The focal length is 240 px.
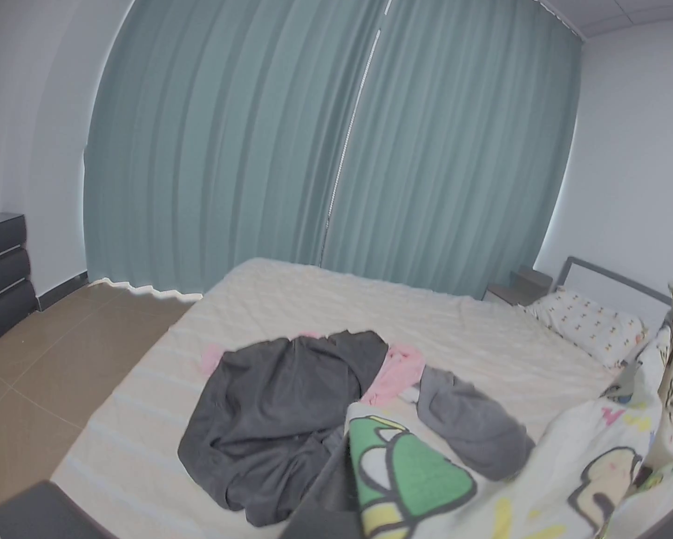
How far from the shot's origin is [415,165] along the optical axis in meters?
1.331

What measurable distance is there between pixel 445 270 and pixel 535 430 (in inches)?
50.62

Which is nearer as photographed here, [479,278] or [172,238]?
[172,238]

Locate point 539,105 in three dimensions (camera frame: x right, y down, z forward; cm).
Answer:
(138.8, -124.1, 116.9)

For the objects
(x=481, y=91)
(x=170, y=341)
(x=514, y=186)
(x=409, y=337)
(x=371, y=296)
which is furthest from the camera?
(x=514, y=186)

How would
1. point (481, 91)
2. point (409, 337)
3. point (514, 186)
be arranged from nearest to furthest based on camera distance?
point (409, 337), point (481, 91), point (514, 186)

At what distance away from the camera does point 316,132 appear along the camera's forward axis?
1.242 metres

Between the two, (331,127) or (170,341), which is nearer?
(170,341)

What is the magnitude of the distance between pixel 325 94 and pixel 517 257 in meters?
1.770

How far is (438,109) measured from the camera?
122.9 centimetres

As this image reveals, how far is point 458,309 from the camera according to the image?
3.393 feet

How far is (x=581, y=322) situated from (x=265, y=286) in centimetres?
159.1

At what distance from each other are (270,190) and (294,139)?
0.308 meters

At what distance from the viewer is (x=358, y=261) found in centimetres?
148.5

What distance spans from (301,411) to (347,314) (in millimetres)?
509

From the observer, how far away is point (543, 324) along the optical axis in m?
1.036

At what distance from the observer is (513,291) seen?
1.571 metres

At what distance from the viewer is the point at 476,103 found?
1.193m

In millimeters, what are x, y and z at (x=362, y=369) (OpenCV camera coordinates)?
(44, 182, 414)

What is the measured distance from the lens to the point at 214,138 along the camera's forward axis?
123.1cm

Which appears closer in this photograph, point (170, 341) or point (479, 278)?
point (170, 341)

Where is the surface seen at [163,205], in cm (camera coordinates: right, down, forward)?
(-106.3, -39.6, 132.9)

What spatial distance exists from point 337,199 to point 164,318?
4.014 feet
